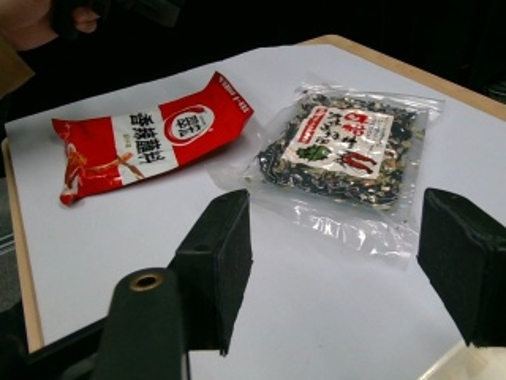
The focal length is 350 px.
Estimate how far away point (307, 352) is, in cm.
23.0
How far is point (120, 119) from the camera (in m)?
0.425
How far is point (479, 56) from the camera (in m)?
1.542
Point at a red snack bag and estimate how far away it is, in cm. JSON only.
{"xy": [125, 148], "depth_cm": 39.1}
